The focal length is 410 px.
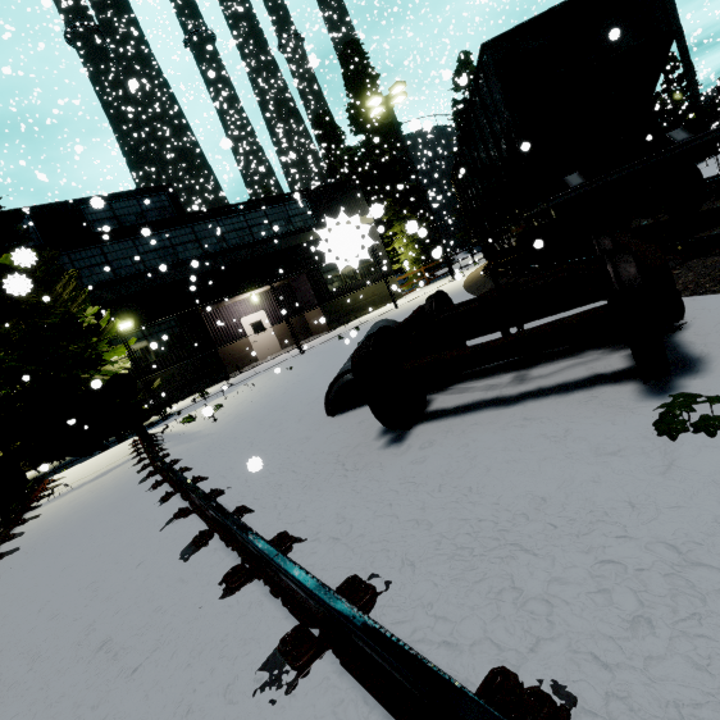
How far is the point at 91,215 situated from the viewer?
19974 mm

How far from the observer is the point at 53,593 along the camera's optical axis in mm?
3389

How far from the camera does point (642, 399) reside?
8.78ft

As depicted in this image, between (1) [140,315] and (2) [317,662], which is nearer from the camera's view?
(2) [317,662]

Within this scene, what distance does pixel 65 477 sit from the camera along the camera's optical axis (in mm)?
9504

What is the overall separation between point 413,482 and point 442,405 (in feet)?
4.63

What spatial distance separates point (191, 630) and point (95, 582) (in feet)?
5.34

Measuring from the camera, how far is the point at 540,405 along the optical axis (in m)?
3.21

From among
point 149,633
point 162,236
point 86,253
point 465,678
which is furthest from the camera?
point 162,236

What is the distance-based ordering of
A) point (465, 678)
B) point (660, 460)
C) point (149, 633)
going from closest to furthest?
point (465, 678) → point (660, 460) → point (149, 633)

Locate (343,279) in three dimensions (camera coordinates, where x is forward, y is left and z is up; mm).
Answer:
(23881, 911, 4698)

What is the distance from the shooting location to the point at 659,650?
117cm

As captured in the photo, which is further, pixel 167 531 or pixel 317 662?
pixel 167 531

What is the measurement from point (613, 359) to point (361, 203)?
23579 mm

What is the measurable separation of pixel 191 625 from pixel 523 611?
1.71 m

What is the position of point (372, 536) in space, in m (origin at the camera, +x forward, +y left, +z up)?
(2.30, -0.07, -0.98)

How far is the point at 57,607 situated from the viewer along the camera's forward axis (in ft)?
10.1

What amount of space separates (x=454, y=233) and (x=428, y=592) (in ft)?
138

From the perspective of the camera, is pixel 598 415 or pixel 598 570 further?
pixel 598 415

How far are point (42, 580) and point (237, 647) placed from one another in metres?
3.03

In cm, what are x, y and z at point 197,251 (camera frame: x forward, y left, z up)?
(1954, 763, 513)

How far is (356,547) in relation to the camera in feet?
7.31

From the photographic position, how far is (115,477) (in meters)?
7.00
